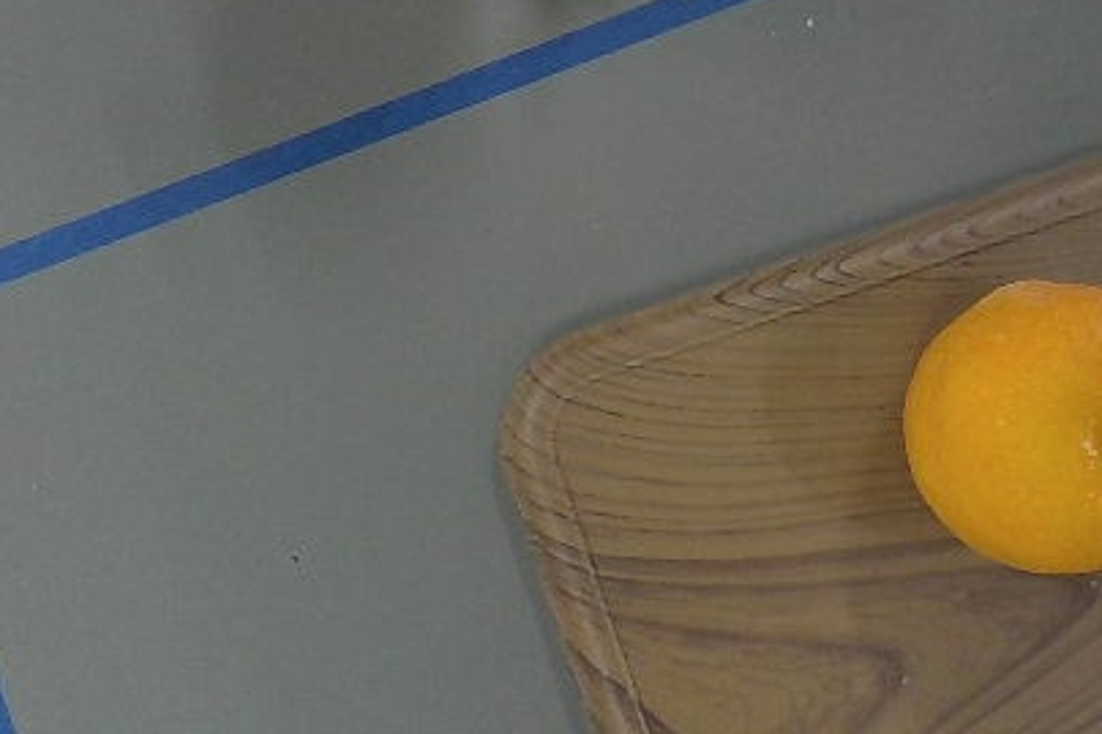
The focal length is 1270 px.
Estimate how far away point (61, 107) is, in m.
0.37
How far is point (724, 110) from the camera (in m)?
0.37
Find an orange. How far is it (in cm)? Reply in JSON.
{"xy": [1065, 432], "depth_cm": 30.3}
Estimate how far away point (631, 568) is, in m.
0.35
